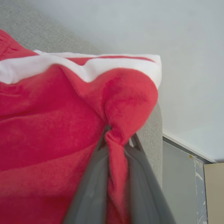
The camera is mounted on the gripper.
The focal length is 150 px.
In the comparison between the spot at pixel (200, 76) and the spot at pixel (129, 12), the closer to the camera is the spot at pixel (129, 12).
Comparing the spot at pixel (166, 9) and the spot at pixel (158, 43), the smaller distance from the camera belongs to the spot at pixel (166, 9).
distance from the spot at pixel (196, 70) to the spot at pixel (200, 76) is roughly 2 cm
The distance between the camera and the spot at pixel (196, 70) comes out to 36 cm.
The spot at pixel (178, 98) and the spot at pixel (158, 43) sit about 19 cm from each other.
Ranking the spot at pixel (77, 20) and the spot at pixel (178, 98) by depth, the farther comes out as the spot at pixel (178, 98).
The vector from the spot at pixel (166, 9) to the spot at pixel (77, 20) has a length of 18 cm.
